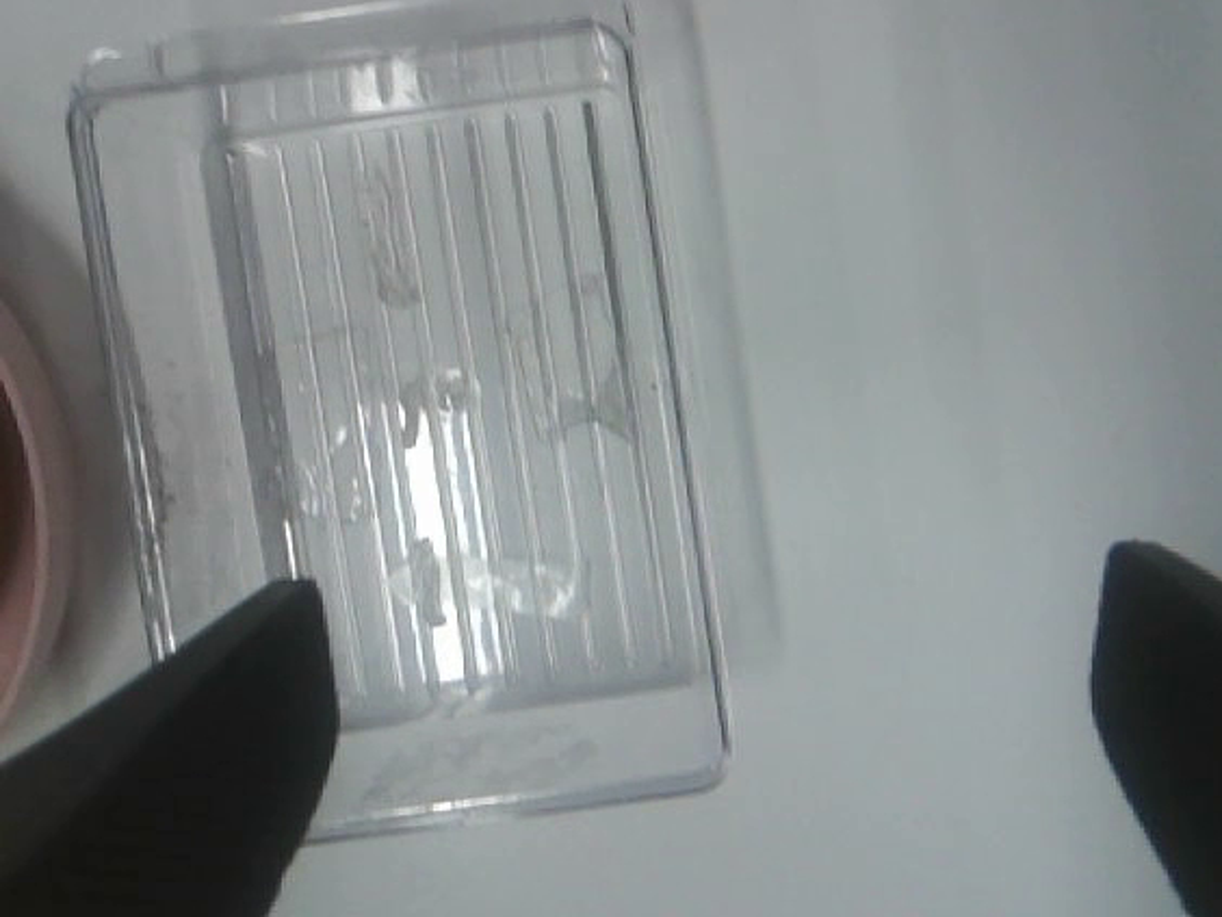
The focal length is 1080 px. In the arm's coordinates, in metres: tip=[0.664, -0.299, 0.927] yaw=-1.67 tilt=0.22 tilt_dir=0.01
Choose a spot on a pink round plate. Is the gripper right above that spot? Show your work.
Pink round plate: at (35, 473)
Going straight down, the gripper lands at: (695, 374)
Gap right in the picture ≈ -0.168 m
Gap up in the picture ≈ -0.022 m
Picture right, in the arm's axes = (cos(yaw), sin(yaw)) = (cos(-1.67), sin(-1.67)) = (-0.099, -0.995)
Picture up, in the arm's axes = (-sin(yaw), cos(yaw)) = (0.995, -0.099)
Move = gap right * picture right + gap up * picture up = -0.168 * (-0.099, -0.995) + (-0.022) * (0.995, -0.099) = (-0.005, 0.169) m
Goal = tip + move = (0.664, -0.299) + (-0.005, 0.169) = (0.659, -0.130) m
Distance to move = sqrt((-0.005)^2 + 0.169^2) = 0.169 m
Lined up (within 0.02 m)? 0.169 >= 0.02, so no
